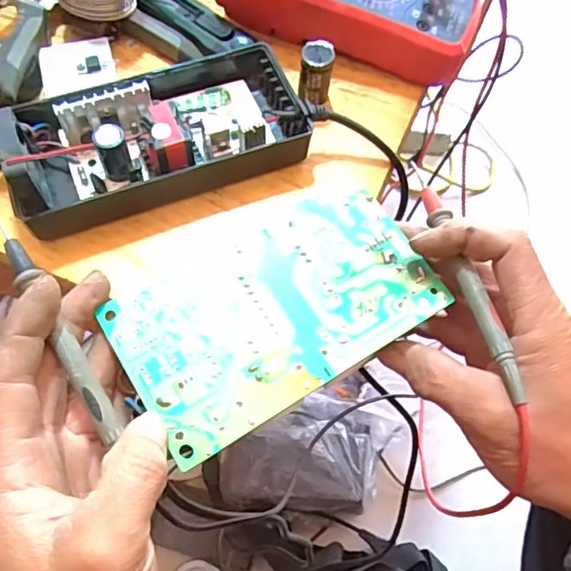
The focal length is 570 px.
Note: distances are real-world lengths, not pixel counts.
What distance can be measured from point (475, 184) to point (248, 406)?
91.6 cm

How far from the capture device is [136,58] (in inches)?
16.04

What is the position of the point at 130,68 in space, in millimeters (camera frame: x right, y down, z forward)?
(-111, -155, 405)

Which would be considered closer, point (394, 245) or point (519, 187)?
point (394, 245)

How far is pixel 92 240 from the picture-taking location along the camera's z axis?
34.4cm

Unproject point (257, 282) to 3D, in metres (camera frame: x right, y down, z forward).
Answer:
(-0.014, -0.001, 0.288)

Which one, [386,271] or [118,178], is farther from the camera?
[118,178]

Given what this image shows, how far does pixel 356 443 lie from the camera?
28.87 inches

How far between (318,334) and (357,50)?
230mm

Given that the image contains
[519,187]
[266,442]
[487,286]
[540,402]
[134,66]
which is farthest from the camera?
[519,187]

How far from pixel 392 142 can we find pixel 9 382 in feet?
0.91

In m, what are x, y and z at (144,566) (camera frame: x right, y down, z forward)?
(-0.053, 0.105, 0.212)

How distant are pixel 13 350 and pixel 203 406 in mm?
84

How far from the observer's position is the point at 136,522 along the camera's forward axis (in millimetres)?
209

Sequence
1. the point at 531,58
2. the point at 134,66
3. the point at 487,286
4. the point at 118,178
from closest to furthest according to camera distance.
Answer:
the point at 487,286, the point at 118,178, the point at 134,66, the point at 531,58

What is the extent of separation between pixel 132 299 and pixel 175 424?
0.07 metres

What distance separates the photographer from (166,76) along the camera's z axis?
0.37 metres

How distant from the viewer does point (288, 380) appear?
0.885 feet

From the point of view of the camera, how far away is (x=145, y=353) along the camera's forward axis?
270 mm

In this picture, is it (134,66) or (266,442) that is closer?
(134,66)

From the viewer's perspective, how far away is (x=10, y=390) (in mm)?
229

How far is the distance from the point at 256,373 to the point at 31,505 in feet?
0.35

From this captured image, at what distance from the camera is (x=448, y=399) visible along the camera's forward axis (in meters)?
0.27
